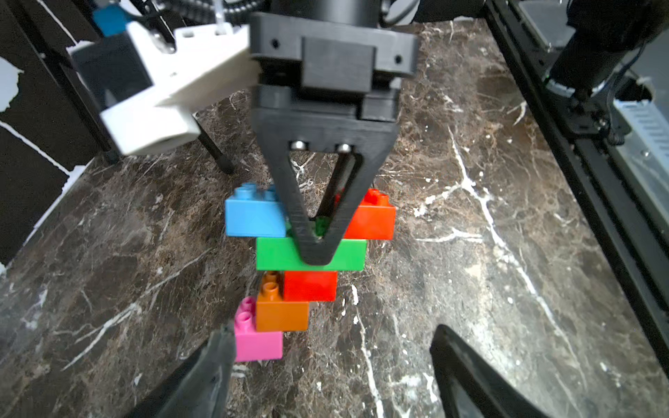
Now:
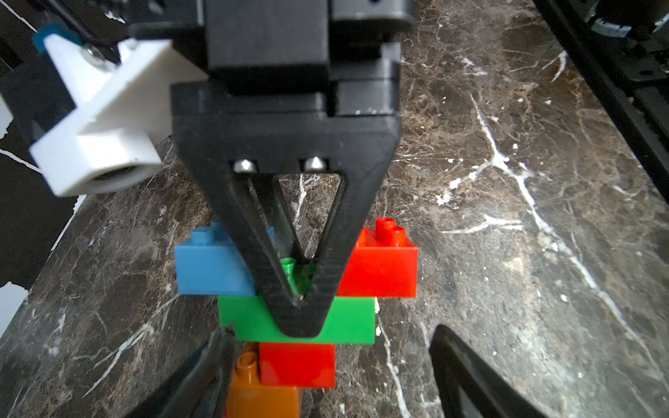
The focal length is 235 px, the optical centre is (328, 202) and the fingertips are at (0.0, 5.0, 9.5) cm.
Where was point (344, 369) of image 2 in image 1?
[323, 352]
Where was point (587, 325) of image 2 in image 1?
[526, 322]
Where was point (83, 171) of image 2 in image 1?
[156, 135]
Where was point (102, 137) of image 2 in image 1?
[168, 109]
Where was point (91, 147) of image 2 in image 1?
[161, 118]
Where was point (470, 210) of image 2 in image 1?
[441, 223]
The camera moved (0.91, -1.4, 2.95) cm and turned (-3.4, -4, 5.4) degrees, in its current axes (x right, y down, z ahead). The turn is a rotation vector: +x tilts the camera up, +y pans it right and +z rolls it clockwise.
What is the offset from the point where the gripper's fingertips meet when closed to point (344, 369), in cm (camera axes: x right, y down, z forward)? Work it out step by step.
In image 1: (323, 352)
Lens distortion: small
With the camera's turn undone = (323, 352) rotated by (3.4, 4, -5.4) degrees = (352, 333)
Parallax in y = 333 - 369 = -36 px
Pixels from centre = 333 - 202 = 131 px
Depth = (focal length × move down - pixels from centre × move ahead) / parallax = (235 × (-1.4) - 131 × 2.95) / (-36) = (-329 - 386.45) / (-36) = -715.45 / (-36) = 19.9 cm
Right of the camera ≈ 1.4 cm
Down from the camera ≈ 13.2 cm
Offset = (right, down, depth) - fingertips = (1.4, 13.2, 19.9) - (0.0, 5.0, 9.5) = (1.4, 8.2, 10.4) cm
Would the fingertips close on that exact spot? no
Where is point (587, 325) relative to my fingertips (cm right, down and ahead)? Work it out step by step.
In image 1: (526, 322)
Lens distortion: small
With the camera's turn undone = (526, 322) rotated by (3.4, 4, -5.4) degrees = (560, 292)
Parallax in y = 292 - 325 = -33 px
Pixels from centre = 292 - 202 = 90 px
Depth = (focal length × move down - pixels from centre × move ahead) / parallax = (235 × (-1.4) - 90 × 2.95) / (-33) = (-329 - 265.5) / (-33) = -594.5 / (-33) = 18.0 cm
Right of the camera ≈ 19.9 cm
Down from the camera ≈ 8.8 cm
Offset = (right, down, depth) - fingertips = (19.9, 8.8, 18.0) - (0.0, 5.0, 9.5) = (19.9, 3.8, 8.5) cm
Would the fingertips close on that exact spot? no
